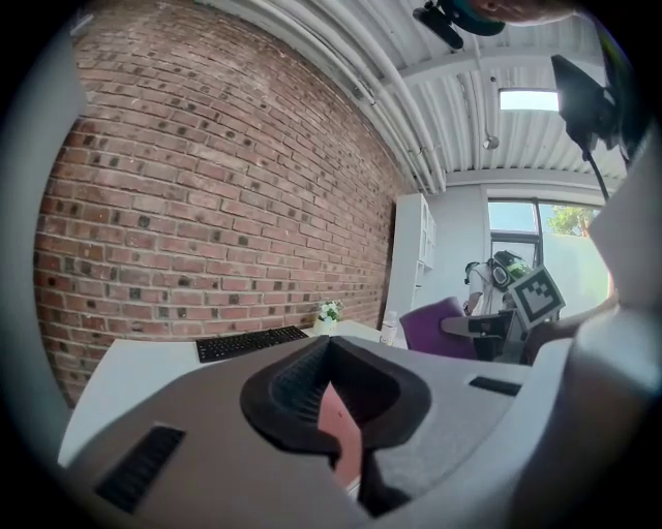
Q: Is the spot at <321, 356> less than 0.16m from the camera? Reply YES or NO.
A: YES
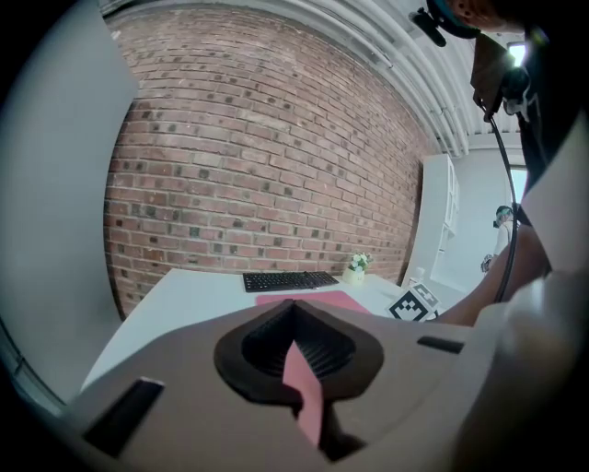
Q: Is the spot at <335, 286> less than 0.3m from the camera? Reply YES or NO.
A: NO
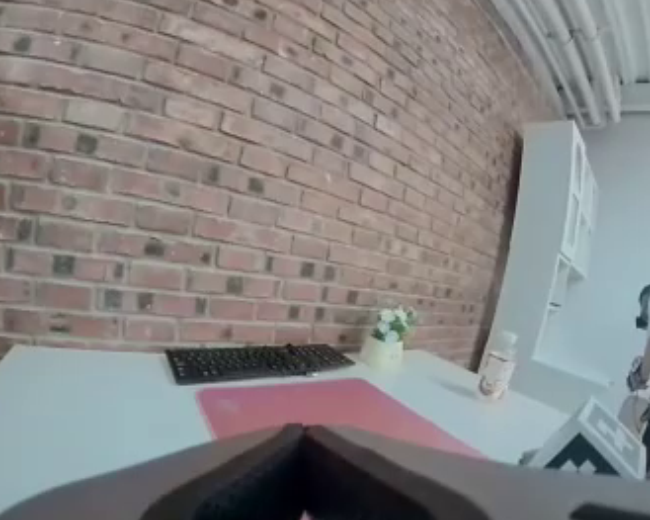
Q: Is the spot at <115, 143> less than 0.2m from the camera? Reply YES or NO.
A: NO
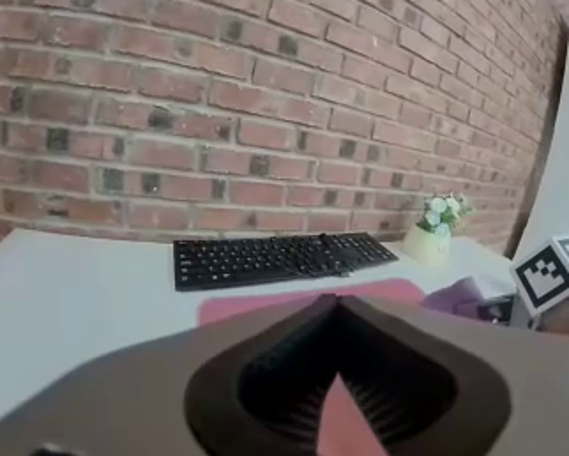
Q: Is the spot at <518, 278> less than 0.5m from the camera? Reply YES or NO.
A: YES
